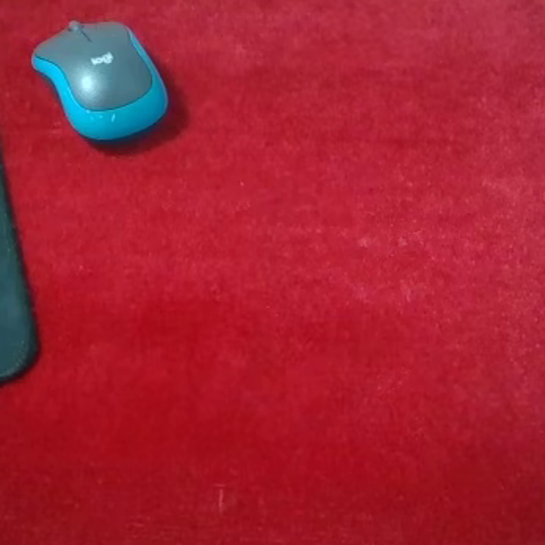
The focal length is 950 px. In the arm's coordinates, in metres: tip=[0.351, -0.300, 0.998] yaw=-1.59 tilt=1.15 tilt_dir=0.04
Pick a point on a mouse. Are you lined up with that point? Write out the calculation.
Mouse: pixel (99, 79)
Where the gripper would land, going straight down: below the image
Gap right in the image ≈ -0.074 m
Gap up in the image ≈ 0.305 m
Image right, in the arm's axes = (cos(yaw), sin(yaw)) = (cos(-1.59), sin(-1.59)) = (-0.019, -1.000)
Image up, in the arm's axes = (-sin(yaw), cos(yaw)) = (1.000, -0.019)
Move = gap right × image right + gap up × image up = -0.074 × (-0.019, -1.000) + 0.305 × (1.000, -0.019) = (0.306, 0.068) m
Target = tip + move = (0.351, -0.300) + (0.306, 0.068) = (0.657, -0.232) m
Length of the move = √(0.306² + 0.068²) = 0.313 m
Lined up (within 0.02 m)? 0.313 ≥ 0.02, so no
